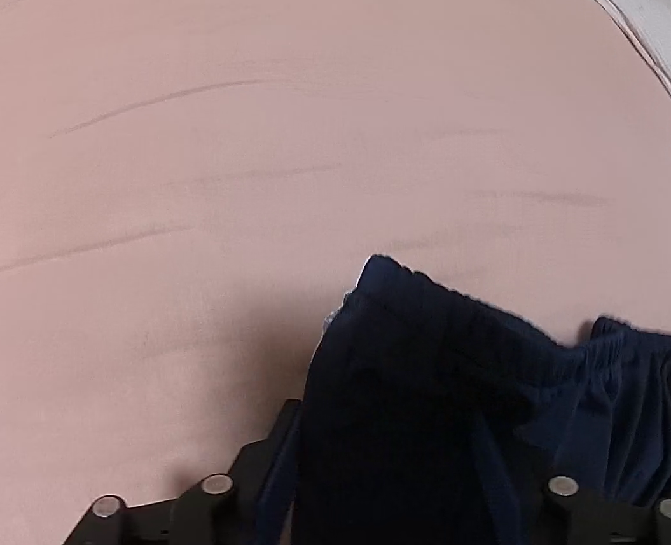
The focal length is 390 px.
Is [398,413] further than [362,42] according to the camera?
No

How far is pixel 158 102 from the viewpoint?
14.9 cm

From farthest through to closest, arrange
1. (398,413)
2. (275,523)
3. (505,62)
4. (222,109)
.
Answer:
1. (505,62)
2. (222,109)
3. (398,413)
4. (275,523)

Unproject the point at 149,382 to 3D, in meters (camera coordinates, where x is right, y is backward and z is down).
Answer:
(-0.063, -0.117, 0.035)

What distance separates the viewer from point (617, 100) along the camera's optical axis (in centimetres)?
22.8

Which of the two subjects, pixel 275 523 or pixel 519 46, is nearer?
pixel 275 523

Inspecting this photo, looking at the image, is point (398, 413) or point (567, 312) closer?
point (398, 413)

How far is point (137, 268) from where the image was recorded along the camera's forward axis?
127 millimetres

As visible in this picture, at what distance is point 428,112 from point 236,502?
0.173m

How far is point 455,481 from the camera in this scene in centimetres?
11.5

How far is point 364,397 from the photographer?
0.405 feet

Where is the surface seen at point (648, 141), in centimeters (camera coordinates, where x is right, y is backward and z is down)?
(23.6, -22.2, -11.0)

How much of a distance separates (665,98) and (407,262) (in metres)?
0.365

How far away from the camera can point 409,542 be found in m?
0.112

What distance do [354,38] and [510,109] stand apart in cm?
9.2

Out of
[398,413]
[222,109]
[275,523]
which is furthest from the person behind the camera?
[222,109]

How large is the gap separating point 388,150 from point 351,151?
0.016 metres

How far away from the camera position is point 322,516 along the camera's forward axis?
11.5 cm

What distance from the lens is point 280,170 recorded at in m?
0.149

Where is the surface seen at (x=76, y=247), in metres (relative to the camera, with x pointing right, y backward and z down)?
(-0.098, -0.125, -0.011)

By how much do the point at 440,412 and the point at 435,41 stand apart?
0.195m

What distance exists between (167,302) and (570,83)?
0.893ft

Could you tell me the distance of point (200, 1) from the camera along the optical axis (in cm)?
17.2
